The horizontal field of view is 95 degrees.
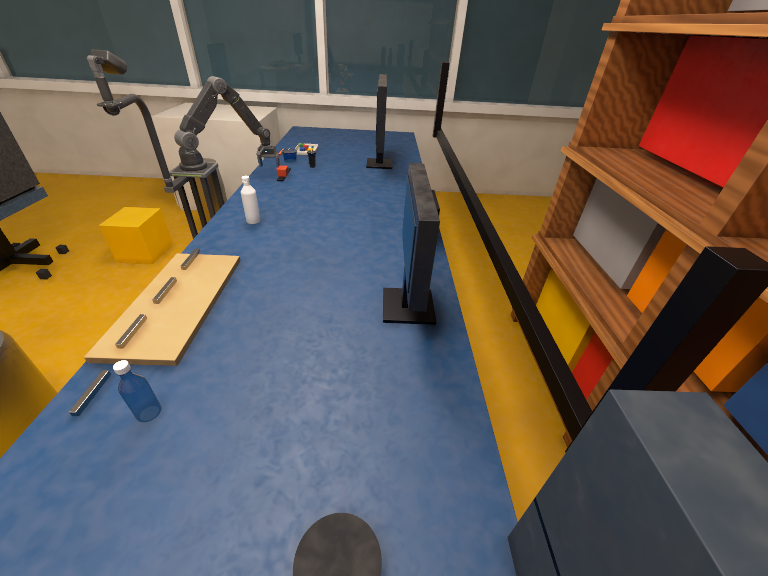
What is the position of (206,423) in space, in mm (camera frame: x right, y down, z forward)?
(-434, 332, 864)

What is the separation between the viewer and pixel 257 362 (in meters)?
1.023

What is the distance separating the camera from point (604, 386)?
143.9 centimetres

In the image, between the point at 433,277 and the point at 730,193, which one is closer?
the point at 730,193

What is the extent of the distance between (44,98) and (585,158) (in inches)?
198.13

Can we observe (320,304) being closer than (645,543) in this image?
No

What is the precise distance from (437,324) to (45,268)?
3.070m

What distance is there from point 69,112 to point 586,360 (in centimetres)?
521.2

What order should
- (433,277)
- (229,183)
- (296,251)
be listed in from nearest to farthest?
1. (433,277)
2. (296,251)
3. (229,183)

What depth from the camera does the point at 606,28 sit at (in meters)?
1.469

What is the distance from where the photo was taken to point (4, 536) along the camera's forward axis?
0.663 metres

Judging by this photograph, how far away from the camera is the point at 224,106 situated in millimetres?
3451

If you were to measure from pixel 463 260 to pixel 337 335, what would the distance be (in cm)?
208.3

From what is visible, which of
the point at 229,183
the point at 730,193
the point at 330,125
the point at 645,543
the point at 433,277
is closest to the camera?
the point at 645,543

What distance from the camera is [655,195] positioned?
4.016 ft

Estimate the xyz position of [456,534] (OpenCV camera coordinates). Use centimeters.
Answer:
(14.4, 48.9, 70.1)

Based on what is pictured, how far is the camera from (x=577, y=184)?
1823 millimetres

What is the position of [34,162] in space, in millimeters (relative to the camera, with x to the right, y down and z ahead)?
(-3978, -1428, 4018)

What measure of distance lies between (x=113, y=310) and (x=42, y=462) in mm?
1850

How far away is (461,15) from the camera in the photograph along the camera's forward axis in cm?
322.4

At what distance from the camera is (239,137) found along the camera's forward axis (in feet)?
10.152

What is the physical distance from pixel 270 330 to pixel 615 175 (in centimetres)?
145.3

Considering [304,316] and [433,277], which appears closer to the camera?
[304,316]
